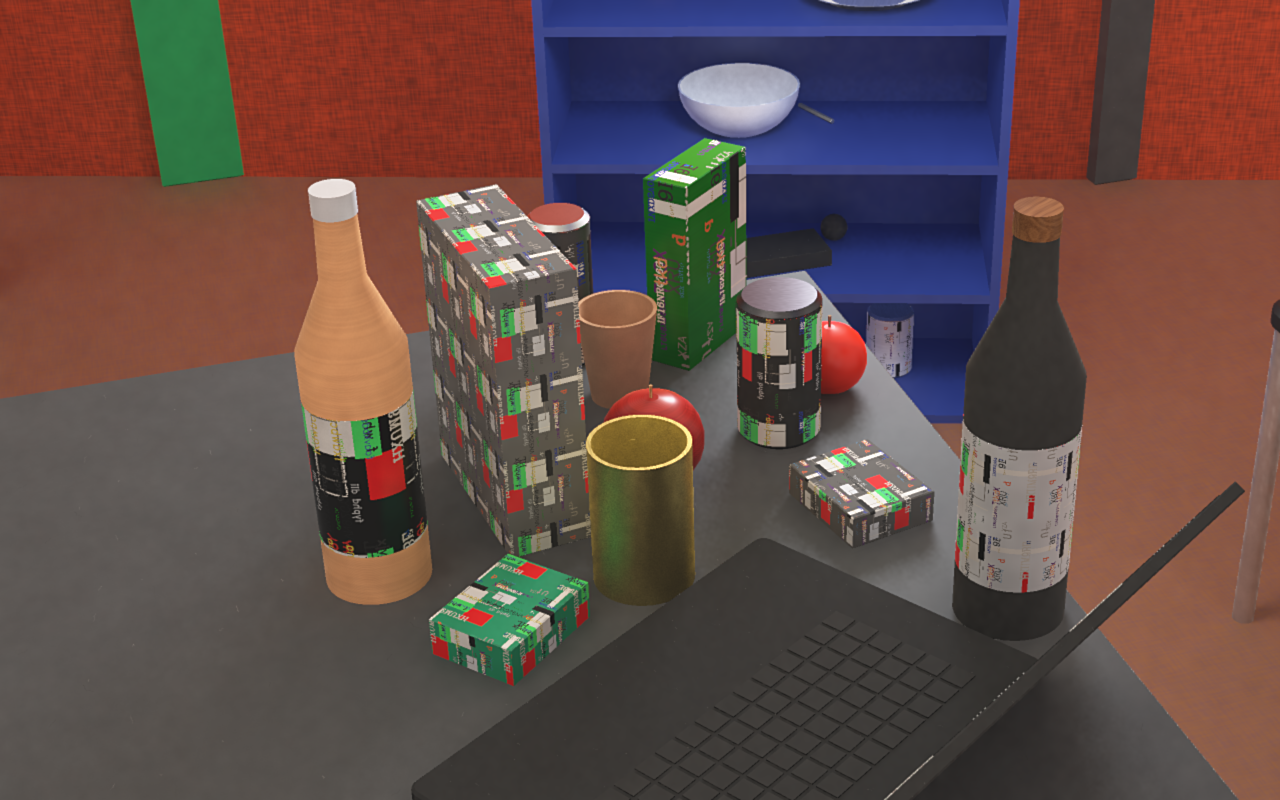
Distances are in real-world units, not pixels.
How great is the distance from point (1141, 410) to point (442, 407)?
1804 mm

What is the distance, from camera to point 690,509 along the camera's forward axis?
1325 mm

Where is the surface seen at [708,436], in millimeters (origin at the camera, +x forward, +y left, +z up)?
(1531, -55, -29)

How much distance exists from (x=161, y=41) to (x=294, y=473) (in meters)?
2.48

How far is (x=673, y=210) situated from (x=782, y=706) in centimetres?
48.8

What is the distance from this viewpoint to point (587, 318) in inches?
61.94

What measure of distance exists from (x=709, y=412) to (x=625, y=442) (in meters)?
0.22

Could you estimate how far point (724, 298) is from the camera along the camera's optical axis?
164.3 centimetres

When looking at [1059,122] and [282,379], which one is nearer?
[282,379]

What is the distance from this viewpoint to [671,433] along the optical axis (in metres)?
1.34

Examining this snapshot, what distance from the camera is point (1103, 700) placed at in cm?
123.3

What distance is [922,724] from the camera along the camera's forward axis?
47.24 inches

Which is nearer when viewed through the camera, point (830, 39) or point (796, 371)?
point (796, 371)

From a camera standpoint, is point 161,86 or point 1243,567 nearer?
point 1243,567

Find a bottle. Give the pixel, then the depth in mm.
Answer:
(1020, 446), 1213 mm

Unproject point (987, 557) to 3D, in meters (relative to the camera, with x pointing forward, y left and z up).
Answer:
(1.264, -0.228, -0.104)

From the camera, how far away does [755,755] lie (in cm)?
118.0

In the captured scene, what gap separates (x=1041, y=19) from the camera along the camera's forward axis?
143.13 inches
